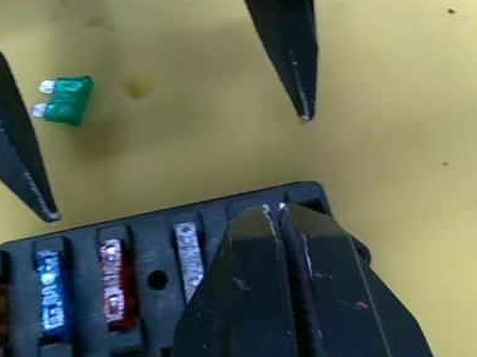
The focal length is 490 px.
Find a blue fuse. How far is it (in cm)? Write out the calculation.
Location: (52, 274)
Edge pixels: (52, 251), (58, 340)
Apparent size = √((58 − 52)² + (340 − 251)²) = 89 px
True size ≈ 2.0 cm
Depth = focal length × true size / apparent size = 490 × 2.0 / 89 = 11.0 cm
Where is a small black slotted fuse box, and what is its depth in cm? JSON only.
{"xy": [74, 310], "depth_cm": 11.1}
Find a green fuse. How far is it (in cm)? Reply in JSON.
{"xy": [68, 93], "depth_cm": 16.3}
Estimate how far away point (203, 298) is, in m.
0.070
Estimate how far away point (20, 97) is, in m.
0.133
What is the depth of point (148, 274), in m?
0.115
